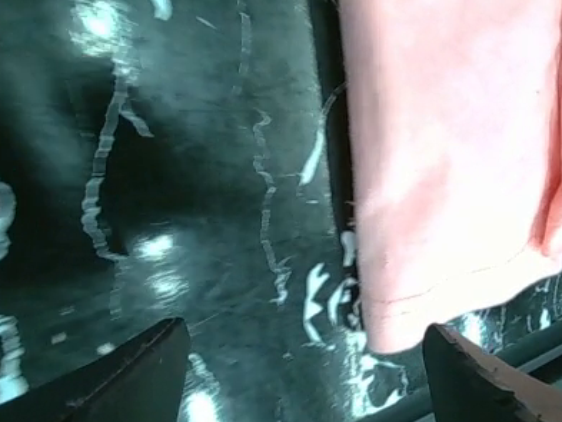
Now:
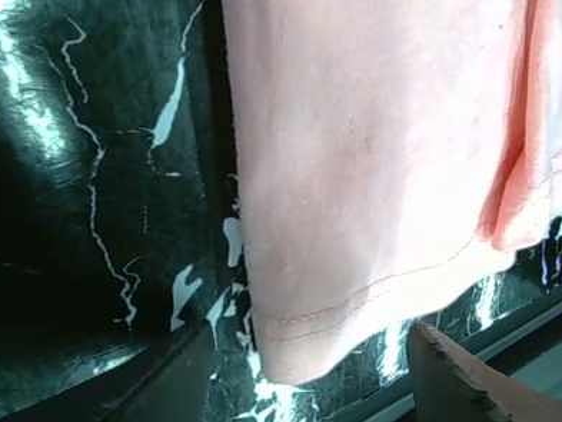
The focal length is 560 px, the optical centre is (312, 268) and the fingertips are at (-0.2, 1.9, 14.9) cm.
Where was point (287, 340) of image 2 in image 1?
[387, 318]
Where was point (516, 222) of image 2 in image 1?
[559, 234]
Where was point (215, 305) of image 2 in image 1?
[335, 293]
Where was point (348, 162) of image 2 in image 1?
[428, 191]
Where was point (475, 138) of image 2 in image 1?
[522, 172]
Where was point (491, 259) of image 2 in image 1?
[542, 264]
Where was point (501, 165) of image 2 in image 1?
[545, 191]
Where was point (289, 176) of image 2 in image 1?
[389, 201]
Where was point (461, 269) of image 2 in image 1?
[516, 272]
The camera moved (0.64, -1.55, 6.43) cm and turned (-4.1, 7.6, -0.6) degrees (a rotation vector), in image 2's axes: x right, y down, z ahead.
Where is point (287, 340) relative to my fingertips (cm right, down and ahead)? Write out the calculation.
Same point in image 1: (387, 318)
Lens distortion: small
Corrected for the turn = (387, 318) rotated by (4.1, -7.6, 0.6) degrees = (312, 278)
Disparity in y = 278 − 340 = -62 px
Pixels from centre = 278 − 268 = 10 px
Depth = (focal length × move down − pixels from centre × move ahead) / disparity = (560 × (-1.55) − 10 × 6.43) / (-62) = (-868 − 64.3) / (-62) = -932.3 / (-62) = 15.0 cm
Right of the camera = (x − centre x) × depth / focal length = (287 − 312) × 15.0 / 560 = -0.7 cm
Down from the camera = (y − centre y) × depth / focal length = (340 − 268) × 15.0 / 560 = 1.9 cm
From the fingertips = (right, down, depth) − fingertips = (-0.7, 1.9, 15.0) − (-0.2, 1.9, 14.9) = (-0.5, 0.0, 0.1) cm
Between the fingers? yes
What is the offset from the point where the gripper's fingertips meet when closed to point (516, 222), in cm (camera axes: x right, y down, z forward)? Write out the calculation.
Same point in image 1: (559, 234)
Lens distortion: small
Corrected for the turn = (559, 234) rotated by (4.1, -7.6, 0.6) degrees = (476, 198)
Disparity in x = 476 − 516 = -40 px
Pixels from centre = 476 − 312 = 164 px
Depth = (focal length × move right − pixels from centre × move ahead) / disparity = (560 × 0.64 − 164 × 6.43) / (-40) = (358.4 − 1054.52) / (-40) = -696.12 / (-40) = 17.4 cm
Right of the camera = (x − centre x) × depth / focal length = (516 − 312) × 17.4 / 560 = 6.3 cm
Down from the camera = (y − centre y) × depth / focal length = (222 − 268) × 17.4 / 560 = -1.4 cm
From the fingertips = (right, down, depth) − fingertips = (6.3, -1.4, 17.4) − (-0.2, 1.9, 14.9) = (6.5, -3.3, 2.5) cm
Between the fingers? no
